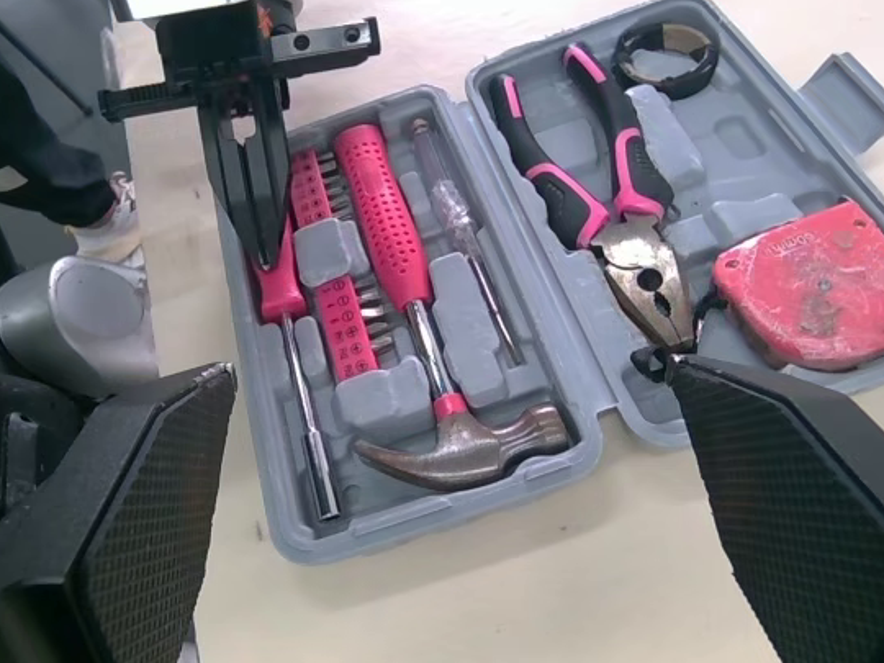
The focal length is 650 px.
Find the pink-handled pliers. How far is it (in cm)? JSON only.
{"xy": [609, 175], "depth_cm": 26.9}
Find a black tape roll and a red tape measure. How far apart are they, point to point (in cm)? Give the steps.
Black tape roll: pixel (665, 59), depth ~ 29.4 cm
Red tape measure: pixel (814, 280), depth ~ 22.0 cm
Offset across the image ~ 10.8 cm
Depth offset = 29.4 - 22.0 = 7.4 cm
Total distance = sqrt(offset across the image**2 + depth offset**2) = sqrt(10.8**2 + 7.4**2) = 13.1 cm
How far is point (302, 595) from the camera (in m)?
0.22
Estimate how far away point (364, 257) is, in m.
0.27
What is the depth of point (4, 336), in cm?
38.3
